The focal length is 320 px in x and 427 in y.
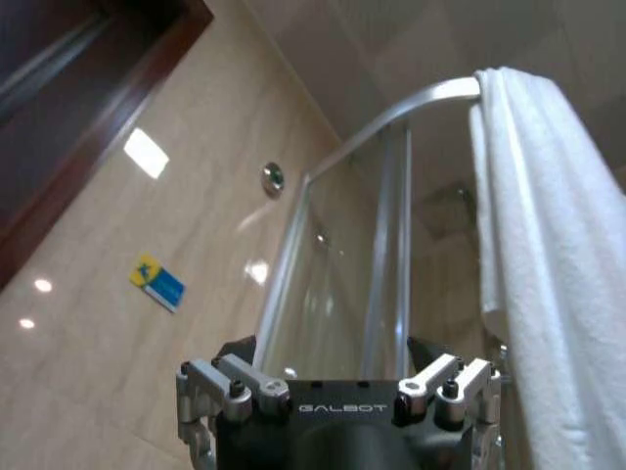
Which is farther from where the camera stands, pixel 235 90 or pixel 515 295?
pixel 235 90

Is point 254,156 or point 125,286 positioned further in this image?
point 254,156

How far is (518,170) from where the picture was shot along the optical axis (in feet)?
2.165

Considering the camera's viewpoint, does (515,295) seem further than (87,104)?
No

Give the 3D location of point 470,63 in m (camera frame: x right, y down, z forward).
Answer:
(0.585, -0.500, 1.196)

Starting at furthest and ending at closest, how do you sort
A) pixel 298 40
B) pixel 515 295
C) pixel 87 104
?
pixel 298 40 → pixel 87 104 → pixel 515 295

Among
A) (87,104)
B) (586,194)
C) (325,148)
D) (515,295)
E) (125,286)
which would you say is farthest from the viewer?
(325,148)

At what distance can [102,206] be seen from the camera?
70.4 centimetres

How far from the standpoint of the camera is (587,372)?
16.42 inches

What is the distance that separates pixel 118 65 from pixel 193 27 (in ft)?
0.836

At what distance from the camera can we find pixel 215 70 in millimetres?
1054

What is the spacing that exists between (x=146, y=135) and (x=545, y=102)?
1008 mm

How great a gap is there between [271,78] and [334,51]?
267 mm

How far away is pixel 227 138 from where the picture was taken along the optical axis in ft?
3.353

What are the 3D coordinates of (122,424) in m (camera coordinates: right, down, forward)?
(-0.385, 0.275, 0.626)

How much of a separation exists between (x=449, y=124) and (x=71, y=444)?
1178 mm

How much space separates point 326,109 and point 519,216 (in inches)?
39.29

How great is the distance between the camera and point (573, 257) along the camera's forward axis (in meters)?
0.493

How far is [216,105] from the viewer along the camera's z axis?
3.354ft

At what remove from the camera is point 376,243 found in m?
0.764

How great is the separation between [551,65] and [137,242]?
1.412 meters

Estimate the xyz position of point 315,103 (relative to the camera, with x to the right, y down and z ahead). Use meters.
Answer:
(-0.003, -0.461, 1.433)

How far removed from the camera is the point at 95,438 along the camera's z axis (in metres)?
0.591
